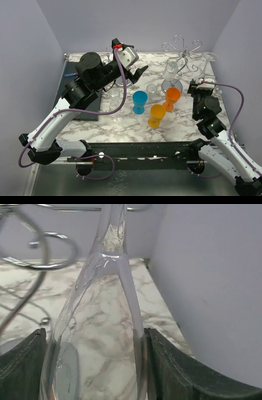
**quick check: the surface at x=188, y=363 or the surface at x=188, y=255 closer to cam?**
The surface at x=188, y=363.

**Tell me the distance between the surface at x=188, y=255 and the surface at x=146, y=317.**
184 mm.

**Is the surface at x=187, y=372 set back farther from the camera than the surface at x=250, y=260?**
No.

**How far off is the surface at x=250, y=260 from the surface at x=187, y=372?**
440 mm.

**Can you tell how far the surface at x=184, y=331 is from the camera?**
665 mm.

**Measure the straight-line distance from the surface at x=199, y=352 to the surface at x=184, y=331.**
71 mm.

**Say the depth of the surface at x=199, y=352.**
612 mm.

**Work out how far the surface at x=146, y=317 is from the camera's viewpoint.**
604 mm.

